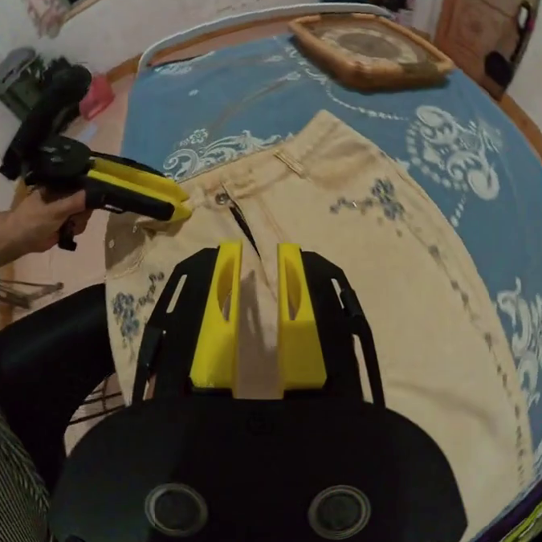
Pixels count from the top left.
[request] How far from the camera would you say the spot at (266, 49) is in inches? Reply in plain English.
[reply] The spot at (266, 49) sits 18.4 in from the camera.
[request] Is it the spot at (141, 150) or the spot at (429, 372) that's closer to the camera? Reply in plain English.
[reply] In the comparison between the spot at (141, 150) and the spot at (429, 372), the closer to the camera is the spot at (429, 372).
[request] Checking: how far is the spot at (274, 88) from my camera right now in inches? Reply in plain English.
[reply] The camera sees the spot at (274, 88) at a depth of 16.2 in.
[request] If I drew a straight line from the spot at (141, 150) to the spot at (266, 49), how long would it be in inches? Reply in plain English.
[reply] distance from the spot at (141, 150) to the spot at (266, 49) is roughly 19.0 in
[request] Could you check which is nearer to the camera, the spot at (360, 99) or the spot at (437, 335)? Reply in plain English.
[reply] Comparing how far the spot at (360, 99) and the spot at (437, 335) are from the camera, the nearer is the spot at (437, 335).
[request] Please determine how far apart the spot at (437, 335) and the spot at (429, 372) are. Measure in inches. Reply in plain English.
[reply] Between the spot at (437, 335) and the spot at (429, 372), the distance is 2.1 in.
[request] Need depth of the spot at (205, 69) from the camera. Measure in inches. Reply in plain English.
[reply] The range from the camera to the spot at (205, 69) is 18.3 in.
